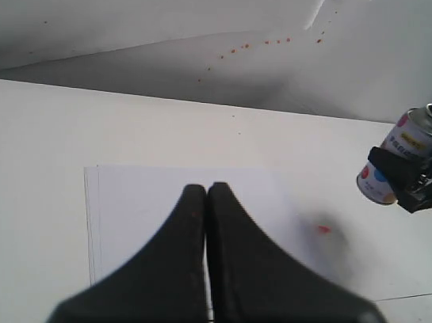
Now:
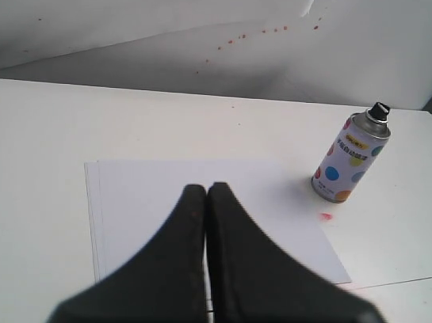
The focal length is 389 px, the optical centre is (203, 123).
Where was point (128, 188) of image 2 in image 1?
[127, 194]
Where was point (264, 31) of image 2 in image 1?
[267, 42]
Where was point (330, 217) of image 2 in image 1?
[327, 230]
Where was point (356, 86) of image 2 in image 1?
[357, 100]
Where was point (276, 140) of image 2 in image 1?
[275, 151]
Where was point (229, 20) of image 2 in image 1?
[233, 30]
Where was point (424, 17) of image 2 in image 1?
[426, 35]
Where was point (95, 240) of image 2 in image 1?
[92, 244]
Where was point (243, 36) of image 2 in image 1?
[246, 46]
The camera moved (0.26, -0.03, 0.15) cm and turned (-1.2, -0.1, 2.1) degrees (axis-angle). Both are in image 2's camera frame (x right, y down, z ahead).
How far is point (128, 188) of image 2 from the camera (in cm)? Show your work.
In image 1: (127, 194)
Lens distortion: small
Without the rotation = (127, 194) rotated by (1.2, 0.1, -2.1) degrees = (130, 188)
Parallax in x = 130 - 128 = 2 px, too small to triangulate
Estimated depth ≈ 52.2 cm
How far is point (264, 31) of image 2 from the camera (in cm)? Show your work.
In image 1: (267, 42)
Lens distortion: small
Without the rotation = (267, 42) rotated by (1.2, 0.1, -2.1) degrees = (265, 31)
Parallax in x = 265 - 264 = 1 px, too small to triangulate
Estimated depth ≈ 78.6 cm
